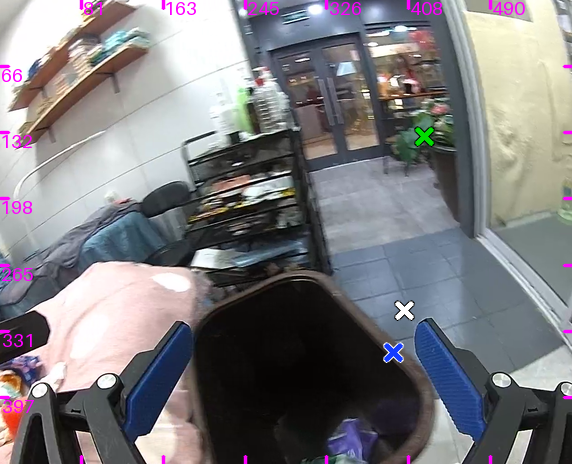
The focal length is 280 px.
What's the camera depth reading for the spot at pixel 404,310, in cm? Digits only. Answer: 109.1
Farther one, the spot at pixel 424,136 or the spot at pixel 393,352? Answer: spot at pixel 424,136
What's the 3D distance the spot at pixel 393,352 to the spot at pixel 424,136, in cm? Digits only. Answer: 184.2
